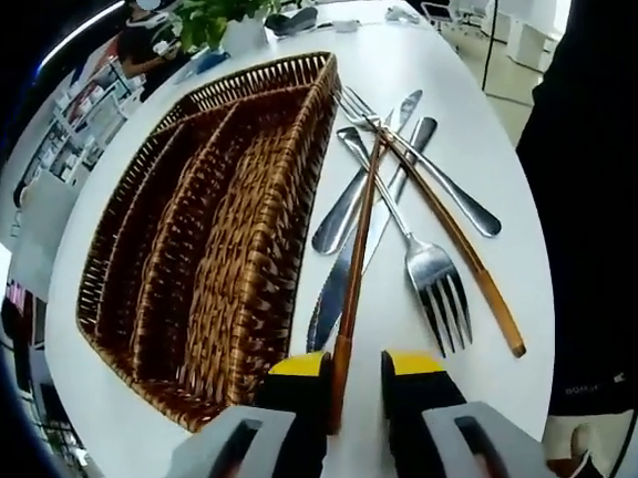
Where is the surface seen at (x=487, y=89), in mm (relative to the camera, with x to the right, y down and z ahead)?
(1363, -1326, 1284)

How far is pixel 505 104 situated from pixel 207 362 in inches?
85.40

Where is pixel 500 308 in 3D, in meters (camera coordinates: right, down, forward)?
(0.107, 0.040, 0.104)

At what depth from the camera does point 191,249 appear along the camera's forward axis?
0.160 m

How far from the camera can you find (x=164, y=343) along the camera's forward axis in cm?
12.7

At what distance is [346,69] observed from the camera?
276 mm

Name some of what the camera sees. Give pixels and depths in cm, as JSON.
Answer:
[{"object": "wooden-handled knife", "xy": [356, 252], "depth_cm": 14.3}, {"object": "basket", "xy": [208, 220], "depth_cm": 17.7}]

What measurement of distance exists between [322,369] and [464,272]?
10.0cm

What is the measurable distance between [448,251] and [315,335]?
96mm

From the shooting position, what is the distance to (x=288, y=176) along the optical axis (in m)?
0.129

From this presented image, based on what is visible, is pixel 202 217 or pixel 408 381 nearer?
pixel 408 381

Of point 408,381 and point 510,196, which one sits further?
point 510,196

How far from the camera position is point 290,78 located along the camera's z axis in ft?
0.819

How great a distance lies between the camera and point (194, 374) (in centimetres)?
12.8

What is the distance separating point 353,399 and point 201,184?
185 millimetres

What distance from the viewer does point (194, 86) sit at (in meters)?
0.466

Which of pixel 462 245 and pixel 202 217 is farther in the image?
pixel 202 217

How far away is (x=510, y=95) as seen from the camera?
1.214 meters
